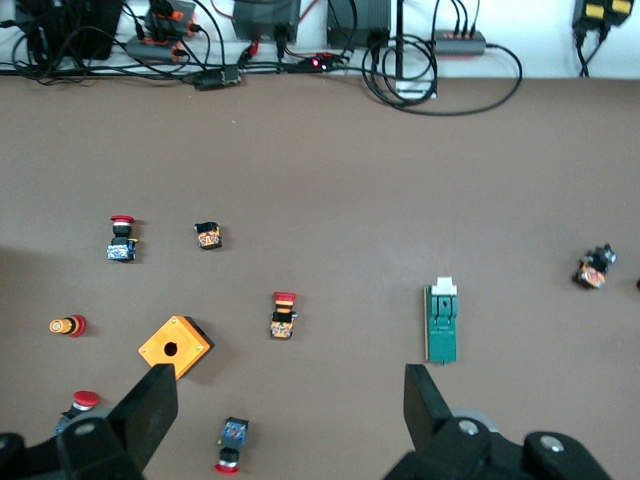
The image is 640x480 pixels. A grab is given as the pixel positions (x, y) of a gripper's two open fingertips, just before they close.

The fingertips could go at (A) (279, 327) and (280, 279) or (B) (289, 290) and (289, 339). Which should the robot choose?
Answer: B

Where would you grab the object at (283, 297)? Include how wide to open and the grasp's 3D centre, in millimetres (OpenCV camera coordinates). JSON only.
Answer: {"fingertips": [[268, 313], [301, 316]], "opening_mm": 56, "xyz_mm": [-64, 119, 656]}

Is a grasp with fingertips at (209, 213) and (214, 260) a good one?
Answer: Yes

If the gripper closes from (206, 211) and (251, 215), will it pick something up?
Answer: No

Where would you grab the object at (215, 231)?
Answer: [[196, 239], [227, 234]]

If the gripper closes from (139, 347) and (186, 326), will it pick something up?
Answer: No

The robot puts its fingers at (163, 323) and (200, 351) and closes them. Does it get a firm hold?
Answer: No

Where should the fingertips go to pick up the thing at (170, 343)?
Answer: [[176, 362], [187, 313]]

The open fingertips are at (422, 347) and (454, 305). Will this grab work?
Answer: No

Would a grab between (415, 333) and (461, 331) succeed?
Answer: Yes

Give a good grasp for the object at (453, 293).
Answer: [[419, 320], [459, 320]]

